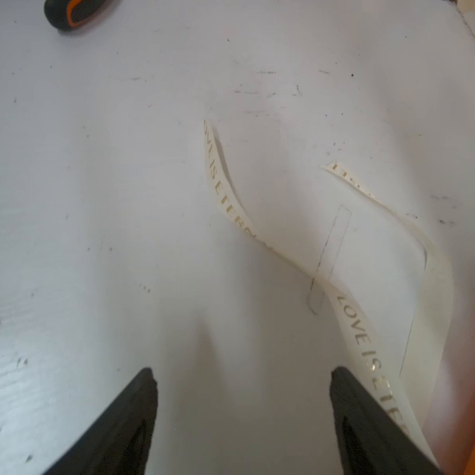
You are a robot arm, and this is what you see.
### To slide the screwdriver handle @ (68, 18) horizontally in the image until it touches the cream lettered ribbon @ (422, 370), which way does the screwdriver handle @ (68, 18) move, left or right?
right

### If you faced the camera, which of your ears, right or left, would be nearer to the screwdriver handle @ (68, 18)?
right

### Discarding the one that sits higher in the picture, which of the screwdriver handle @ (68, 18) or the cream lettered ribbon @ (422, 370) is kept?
the cream lettered ribbon

